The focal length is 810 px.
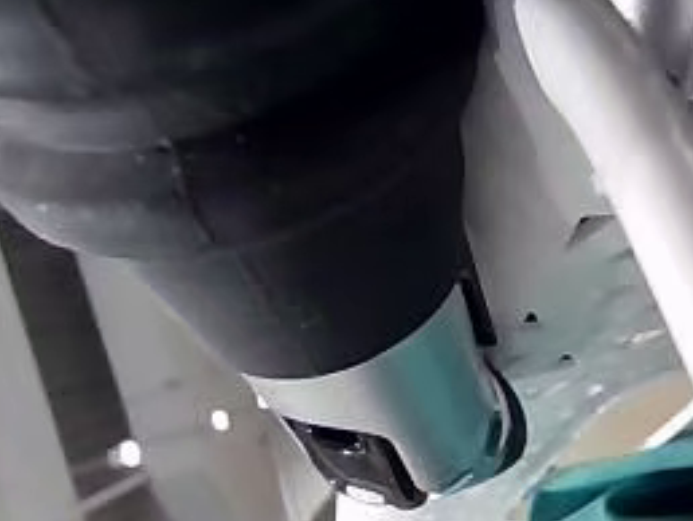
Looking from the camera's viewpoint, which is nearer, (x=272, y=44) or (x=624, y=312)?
(x=272, y=44)

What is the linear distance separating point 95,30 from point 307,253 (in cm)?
2.4

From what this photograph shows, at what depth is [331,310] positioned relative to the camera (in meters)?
0.08

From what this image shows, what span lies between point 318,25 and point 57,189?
25 mm

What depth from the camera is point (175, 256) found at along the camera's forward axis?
0.231 ft

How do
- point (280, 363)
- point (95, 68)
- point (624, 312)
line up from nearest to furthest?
point (95, 68)
point (280, 363)
point (624, 312)

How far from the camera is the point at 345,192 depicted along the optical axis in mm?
70

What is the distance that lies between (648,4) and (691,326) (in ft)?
0.24

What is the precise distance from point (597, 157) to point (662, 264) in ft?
0.04

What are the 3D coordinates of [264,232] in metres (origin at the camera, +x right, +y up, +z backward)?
(-0.006, 0.002, -0.069)

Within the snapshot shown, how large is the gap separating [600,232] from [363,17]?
0.04m

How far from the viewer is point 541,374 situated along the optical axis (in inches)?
4.67

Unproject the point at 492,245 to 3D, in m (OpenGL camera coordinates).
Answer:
(0.016, 0.002, -0.089)

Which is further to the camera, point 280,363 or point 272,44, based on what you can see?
point 280,363

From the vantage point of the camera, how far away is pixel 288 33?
6.0 cm

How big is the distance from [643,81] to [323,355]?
4.0cm

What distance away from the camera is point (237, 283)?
0.07 m

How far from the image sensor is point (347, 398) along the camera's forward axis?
89 mm

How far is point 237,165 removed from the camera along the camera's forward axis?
0.07 m

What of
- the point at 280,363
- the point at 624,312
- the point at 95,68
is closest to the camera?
the point at 95,68

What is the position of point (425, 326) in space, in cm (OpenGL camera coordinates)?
(0.8, -0.7, -8.5)

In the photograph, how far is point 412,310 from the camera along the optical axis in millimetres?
83

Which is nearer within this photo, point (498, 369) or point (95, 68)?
point (95, 68)
